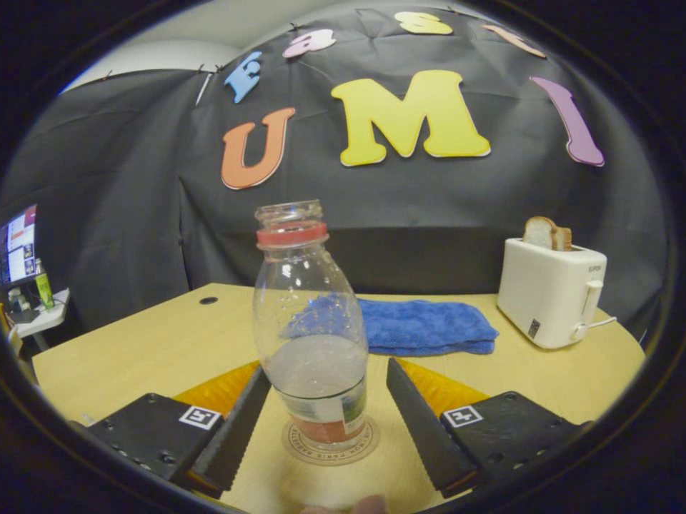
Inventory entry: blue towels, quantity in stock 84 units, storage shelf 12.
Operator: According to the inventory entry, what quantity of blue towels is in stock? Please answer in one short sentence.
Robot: The quantity of blue towels in stock is 84 units.
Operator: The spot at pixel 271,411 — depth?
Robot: Somewhere near 7.3 inches.
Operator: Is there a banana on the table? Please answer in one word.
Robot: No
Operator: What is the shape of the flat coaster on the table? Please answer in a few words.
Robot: Round, like a disc
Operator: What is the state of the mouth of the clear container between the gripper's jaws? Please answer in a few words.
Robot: Open, without a cap
